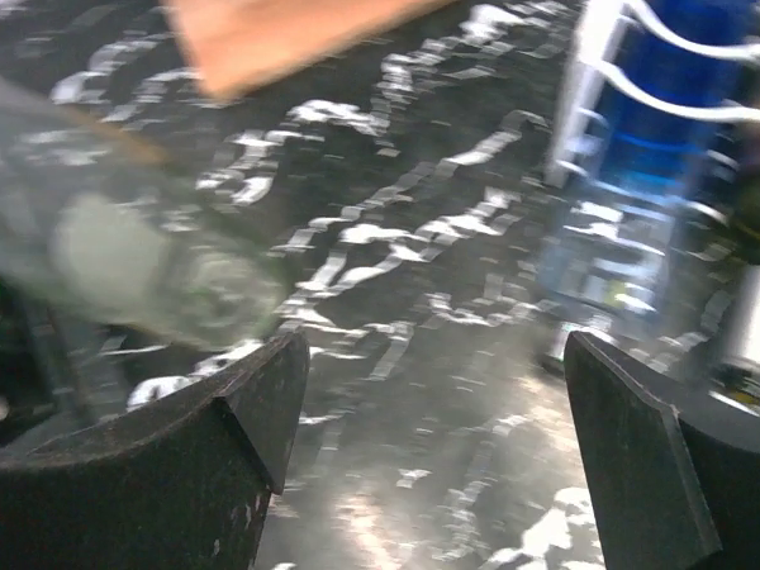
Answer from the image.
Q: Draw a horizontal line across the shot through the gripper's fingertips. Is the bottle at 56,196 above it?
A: Yes.
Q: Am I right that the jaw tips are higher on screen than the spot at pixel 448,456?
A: Yes.
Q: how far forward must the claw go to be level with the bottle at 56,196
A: 7.8 cm ahead.
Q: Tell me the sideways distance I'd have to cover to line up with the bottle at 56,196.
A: Just about 14.7 cm left.
